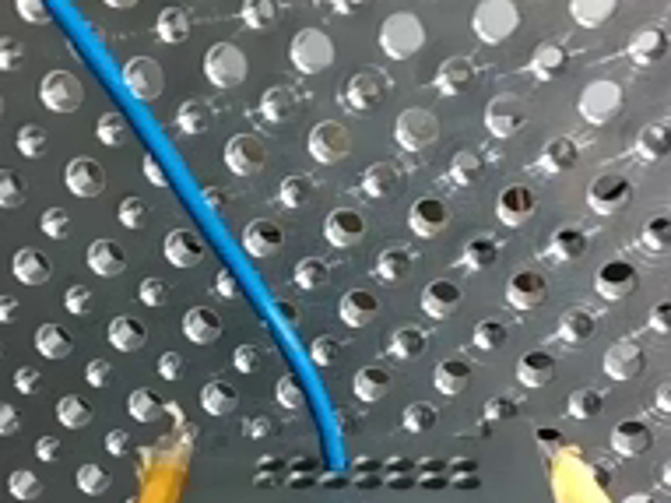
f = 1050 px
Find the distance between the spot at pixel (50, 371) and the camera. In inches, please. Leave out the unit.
10.7
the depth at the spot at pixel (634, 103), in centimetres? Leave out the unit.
22.8
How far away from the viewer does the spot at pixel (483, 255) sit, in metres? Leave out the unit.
0.247
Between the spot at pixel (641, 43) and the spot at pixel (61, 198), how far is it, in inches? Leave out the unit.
5.4
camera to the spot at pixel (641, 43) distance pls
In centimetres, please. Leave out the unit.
22.6
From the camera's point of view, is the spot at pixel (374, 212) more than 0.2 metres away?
yes
